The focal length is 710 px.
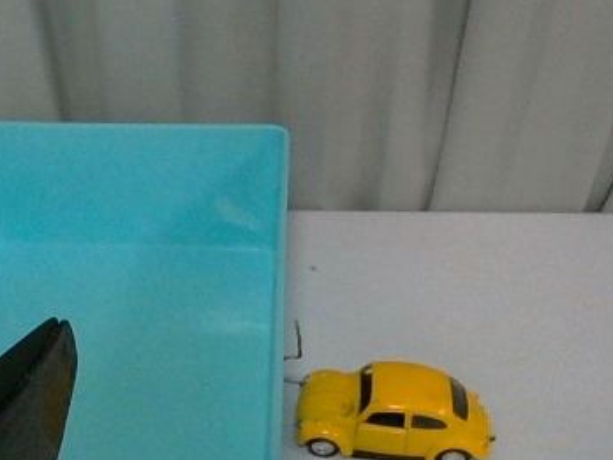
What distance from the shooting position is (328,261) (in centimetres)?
52.9

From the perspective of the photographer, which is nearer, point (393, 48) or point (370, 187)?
point (393, 48)

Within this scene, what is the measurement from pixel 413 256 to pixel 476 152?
9.5 cm

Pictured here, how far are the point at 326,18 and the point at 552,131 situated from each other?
0.196 metres

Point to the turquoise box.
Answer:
(125, 184)

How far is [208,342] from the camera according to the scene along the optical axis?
1.484ft

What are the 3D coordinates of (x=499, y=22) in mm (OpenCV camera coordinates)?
(131, -141, 472)

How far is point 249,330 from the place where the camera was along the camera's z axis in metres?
0.463

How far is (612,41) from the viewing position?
19.12 inches

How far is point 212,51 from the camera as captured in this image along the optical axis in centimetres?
49.0

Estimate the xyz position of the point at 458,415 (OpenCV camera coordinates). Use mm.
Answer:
(79, 96, 378)

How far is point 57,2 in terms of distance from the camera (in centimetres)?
47.2

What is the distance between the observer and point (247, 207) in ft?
1.667

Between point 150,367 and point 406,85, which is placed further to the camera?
point 406,85

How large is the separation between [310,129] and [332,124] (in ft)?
0.054

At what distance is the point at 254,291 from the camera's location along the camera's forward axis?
49.4 centimetres

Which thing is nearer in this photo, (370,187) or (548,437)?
(548,437)

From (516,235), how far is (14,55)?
402mm
